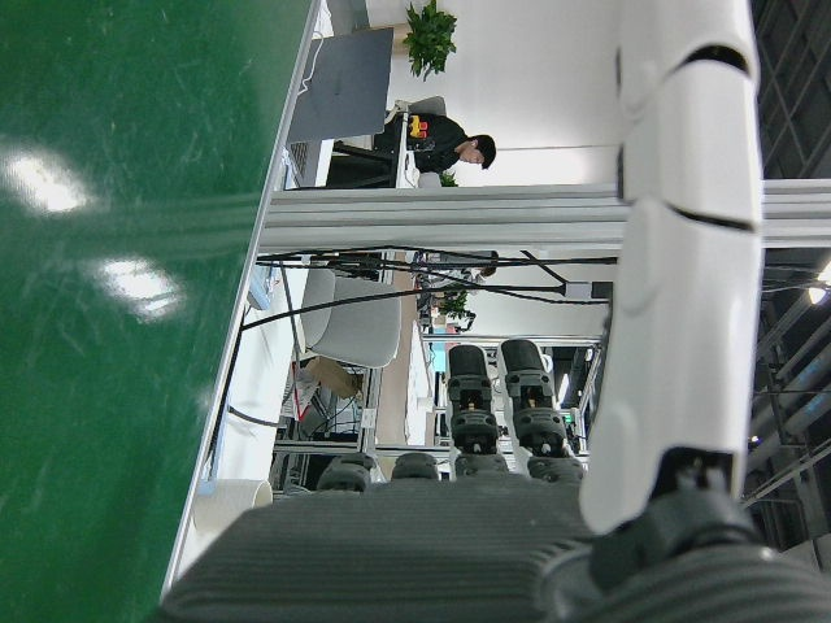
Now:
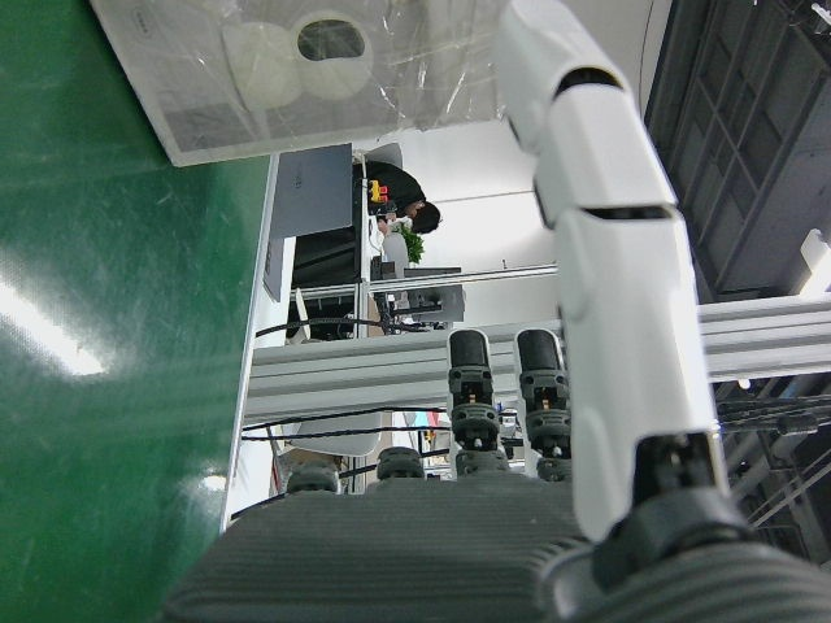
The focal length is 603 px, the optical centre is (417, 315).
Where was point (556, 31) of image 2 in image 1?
out of view
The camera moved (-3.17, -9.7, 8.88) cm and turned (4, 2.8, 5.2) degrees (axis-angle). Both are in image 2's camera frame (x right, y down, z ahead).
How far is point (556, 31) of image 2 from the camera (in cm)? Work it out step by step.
Same point in image 1: out of view, so can't triangulate
Estimated depth ≈ 12.5 cm
